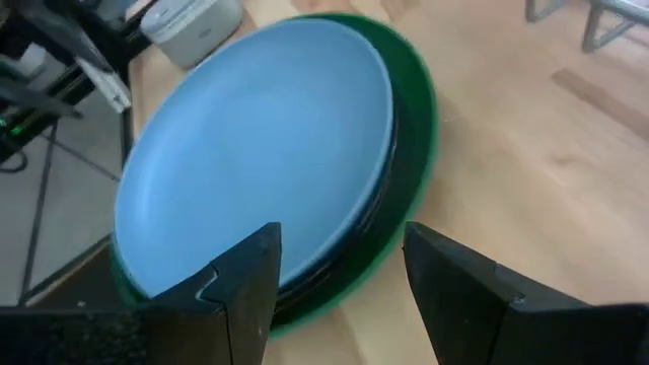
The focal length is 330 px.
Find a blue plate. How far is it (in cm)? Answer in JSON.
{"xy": [260, 151], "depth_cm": 22.4}
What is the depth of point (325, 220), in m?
0.171
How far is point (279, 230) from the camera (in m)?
0.101
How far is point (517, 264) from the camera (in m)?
0.161
